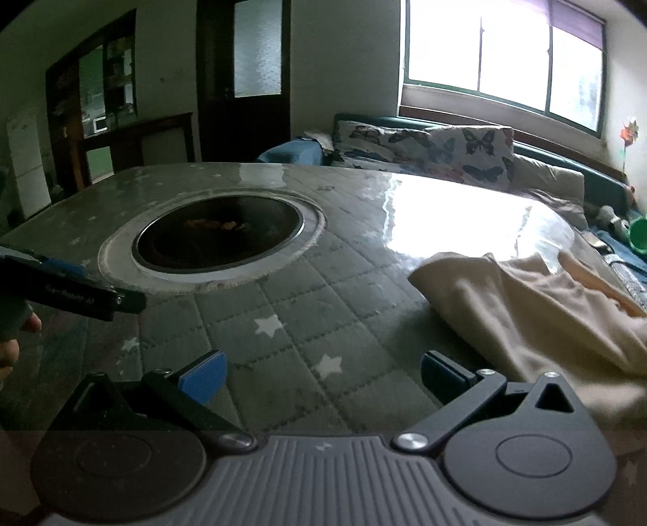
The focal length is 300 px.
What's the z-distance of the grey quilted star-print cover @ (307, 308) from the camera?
approx. 244 mm
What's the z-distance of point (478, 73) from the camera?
approx. 1919 mm
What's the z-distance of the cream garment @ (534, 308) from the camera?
approx. 202 mm
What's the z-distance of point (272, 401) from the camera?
approx. 170 mm
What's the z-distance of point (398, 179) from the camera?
approx. 577 mm
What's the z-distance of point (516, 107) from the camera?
approx. 1868 mm
